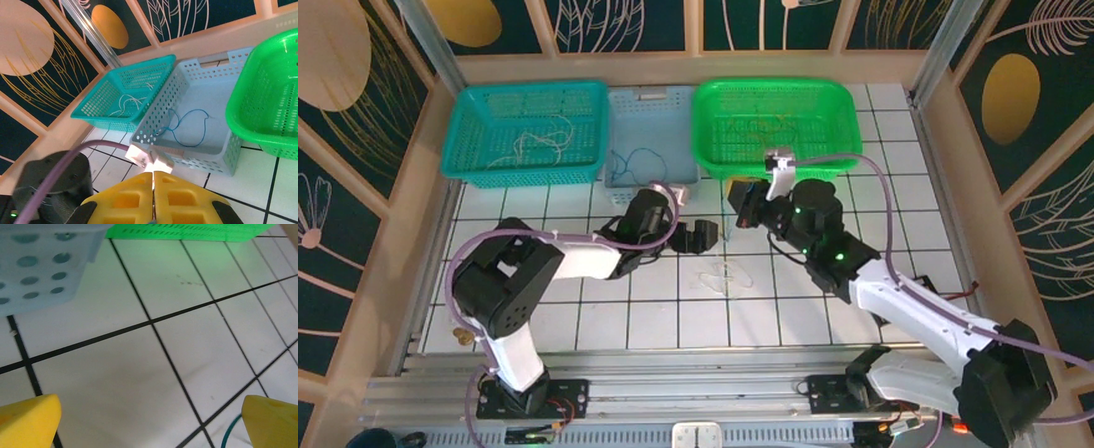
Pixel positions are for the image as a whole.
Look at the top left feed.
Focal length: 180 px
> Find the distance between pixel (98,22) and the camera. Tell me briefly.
Close to 727 mm.
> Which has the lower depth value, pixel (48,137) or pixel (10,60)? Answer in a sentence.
That's pixel (10,60).
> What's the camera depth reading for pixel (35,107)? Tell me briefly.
About 649 mm from the camera.
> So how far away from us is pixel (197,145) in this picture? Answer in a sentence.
It's about 399 mm away.
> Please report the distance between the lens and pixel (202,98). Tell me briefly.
Approximately 497 mm.
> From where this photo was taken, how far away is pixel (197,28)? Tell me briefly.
535 mm.
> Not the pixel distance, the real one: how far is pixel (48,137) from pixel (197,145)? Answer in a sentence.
My estimate is 559 mm.
